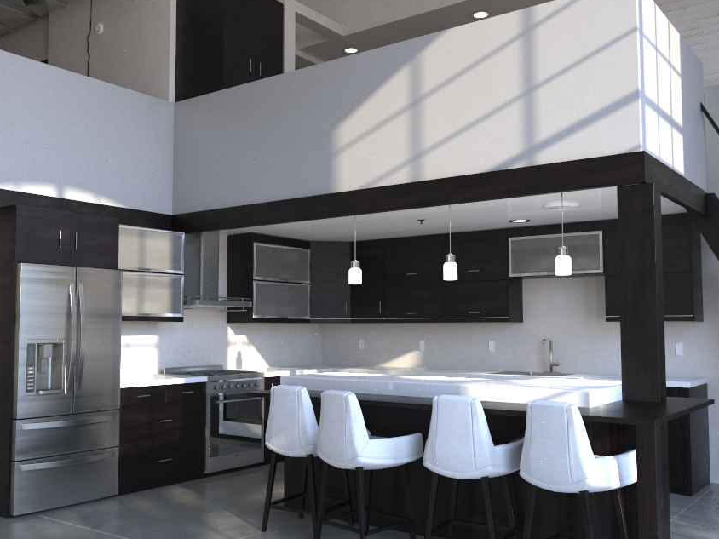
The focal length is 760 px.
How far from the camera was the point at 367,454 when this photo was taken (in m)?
4.28

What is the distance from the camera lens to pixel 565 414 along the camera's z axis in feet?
12.2

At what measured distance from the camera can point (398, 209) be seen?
5.70 m

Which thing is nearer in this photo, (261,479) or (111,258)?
(111,258)

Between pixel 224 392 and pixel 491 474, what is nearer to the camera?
pixel 491 474

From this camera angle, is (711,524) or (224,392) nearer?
(711,524)

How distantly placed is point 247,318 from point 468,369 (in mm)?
2313

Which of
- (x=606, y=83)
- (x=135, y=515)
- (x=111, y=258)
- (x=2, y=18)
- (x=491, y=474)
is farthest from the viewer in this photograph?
(x=2, y=18)

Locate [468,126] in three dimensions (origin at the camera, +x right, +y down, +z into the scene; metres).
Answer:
(0.78, -1.02, 5.41)

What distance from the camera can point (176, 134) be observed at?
7.26 m

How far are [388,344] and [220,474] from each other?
255 centimetres

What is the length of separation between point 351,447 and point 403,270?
12.8ft

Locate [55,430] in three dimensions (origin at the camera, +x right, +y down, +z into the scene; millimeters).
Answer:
(-2189, 1160, 5383)

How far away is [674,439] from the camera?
238 inches

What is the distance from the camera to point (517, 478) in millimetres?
4422

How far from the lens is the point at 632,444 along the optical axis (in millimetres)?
4610

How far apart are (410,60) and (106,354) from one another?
10.6 ft

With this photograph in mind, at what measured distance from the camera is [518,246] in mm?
7270

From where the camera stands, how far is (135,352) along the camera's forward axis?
682cm

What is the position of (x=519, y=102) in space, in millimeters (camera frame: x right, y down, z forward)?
(1090, -1140, 5200)

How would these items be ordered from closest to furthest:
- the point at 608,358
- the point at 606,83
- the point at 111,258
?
the point at 606,83 < the point at 111,258 < the point at 608,358

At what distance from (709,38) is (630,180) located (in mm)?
3265

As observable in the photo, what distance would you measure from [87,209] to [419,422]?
3.50 meters
